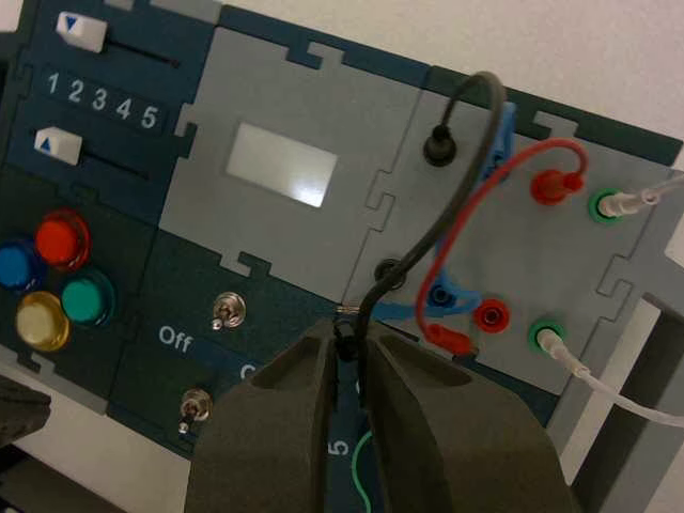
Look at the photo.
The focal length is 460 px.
From this vantage point, how far off is the point at (138, 96)? Answer: 21.5 cm
How far does the point at (51, 42) lie from the point of view of this shot? Answer: 22.2 cm
Which one's further back, the point at (30, 28) or the point at (562, 433)? Answer: The point at (30, 28)
